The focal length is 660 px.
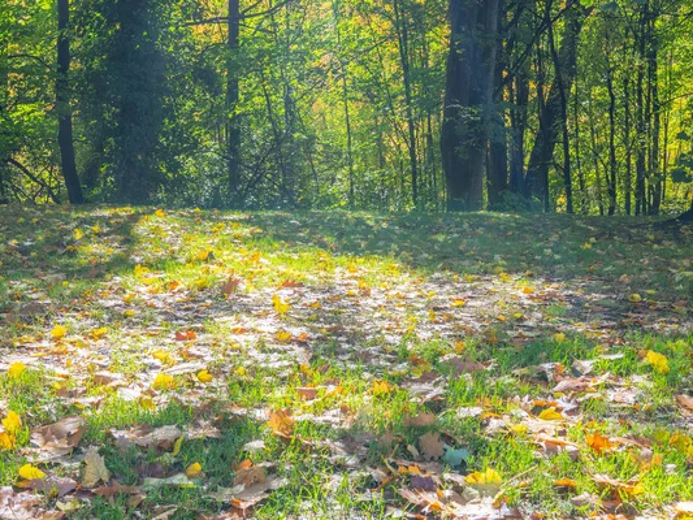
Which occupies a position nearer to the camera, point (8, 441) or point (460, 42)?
point (8, 441)

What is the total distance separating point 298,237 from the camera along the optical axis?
950 cm

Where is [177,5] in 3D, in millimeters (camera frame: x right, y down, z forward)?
(-4350, -6540, 16780)

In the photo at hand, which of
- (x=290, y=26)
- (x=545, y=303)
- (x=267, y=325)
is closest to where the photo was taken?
(x=267, y=325)

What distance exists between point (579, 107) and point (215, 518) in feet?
78.7

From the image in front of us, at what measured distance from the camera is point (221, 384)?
3.56 m

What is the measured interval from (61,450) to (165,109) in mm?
15106

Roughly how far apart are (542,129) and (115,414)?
1934 centimetres

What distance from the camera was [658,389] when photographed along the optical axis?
3.60 metres

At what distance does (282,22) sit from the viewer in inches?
803

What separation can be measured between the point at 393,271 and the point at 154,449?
4.71 meters

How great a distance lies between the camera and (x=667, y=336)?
4685 mm

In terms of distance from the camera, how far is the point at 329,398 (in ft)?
11.0

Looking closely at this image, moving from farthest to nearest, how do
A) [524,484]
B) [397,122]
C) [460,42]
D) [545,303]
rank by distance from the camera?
[397,122], [460,42], [545,303], [524,484]

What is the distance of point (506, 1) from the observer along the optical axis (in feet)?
53.0

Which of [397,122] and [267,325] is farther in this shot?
[397,122]

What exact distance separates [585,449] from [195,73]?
16858mm

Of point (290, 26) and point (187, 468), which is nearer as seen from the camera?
point (187, 468)

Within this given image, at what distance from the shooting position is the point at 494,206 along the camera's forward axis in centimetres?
1504

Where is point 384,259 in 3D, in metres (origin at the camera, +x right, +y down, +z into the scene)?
(0.46, -0.01, 7.97)

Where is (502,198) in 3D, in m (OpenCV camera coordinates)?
(3.69, -1.46, 15.59)

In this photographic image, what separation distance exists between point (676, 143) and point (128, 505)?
30818 mm

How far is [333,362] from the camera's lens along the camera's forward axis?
4.02 m
